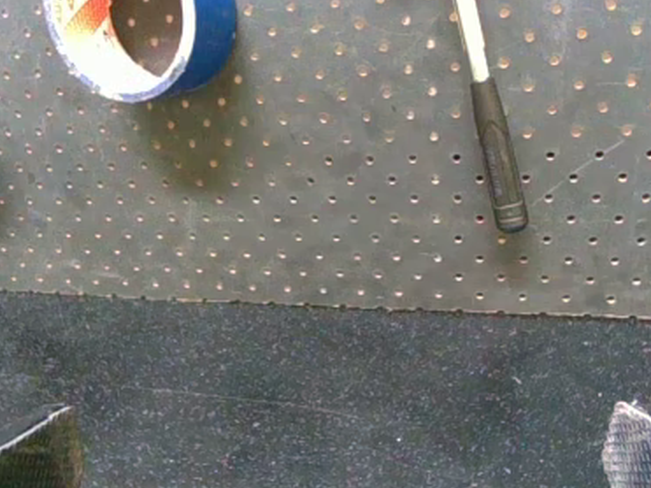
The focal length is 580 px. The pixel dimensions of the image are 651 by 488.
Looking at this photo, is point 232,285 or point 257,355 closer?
point 257,355

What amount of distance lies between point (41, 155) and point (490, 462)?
0.351m

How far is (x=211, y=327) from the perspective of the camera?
15.52 inches

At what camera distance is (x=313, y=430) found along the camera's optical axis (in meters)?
0.305

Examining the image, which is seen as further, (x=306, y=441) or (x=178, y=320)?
(x=178, y=320)

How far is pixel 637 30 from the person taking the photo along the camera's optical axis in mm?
278

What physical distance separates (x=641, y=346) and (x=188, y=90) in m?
0.308

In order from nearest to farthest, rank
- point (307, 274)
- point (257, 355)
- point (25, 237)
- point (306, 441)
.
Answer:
point (306, 441), point (257, 355), point (307, 274), point (25, 237)

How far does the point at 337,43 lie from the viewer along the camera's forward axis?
32.1 cm

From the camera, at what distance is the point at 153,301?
1.417ft

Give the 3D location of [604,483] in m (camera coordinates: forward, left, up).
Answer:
(0.252, -0.124, -0.107)

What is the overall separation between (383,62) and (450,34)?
0.128ft

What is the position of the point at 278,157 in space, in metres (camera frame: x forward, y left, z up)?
(0.359, 0.029, 0.054)

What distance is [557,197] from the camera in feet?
1.058

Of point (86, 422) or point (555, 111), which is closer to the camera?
point (555, 111)

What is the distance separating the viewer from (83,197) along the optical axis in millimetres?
413

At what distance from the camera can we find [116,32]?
0.353 meters

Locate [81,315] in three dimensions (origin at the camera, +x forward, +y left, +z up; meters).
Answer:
(0.429, 0.179, -0.052)

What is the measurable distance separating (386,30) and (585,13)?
3.98 inches

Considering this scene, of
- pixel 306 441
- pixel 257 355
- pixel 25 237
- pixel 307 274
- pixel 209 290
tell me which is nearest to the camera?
pixel 306 441

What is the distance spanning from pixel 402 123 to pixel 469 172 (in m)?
0.048

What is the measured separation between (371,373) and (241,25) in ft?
0.705

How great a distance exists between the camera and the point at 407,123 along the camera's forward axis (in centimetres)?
32.9
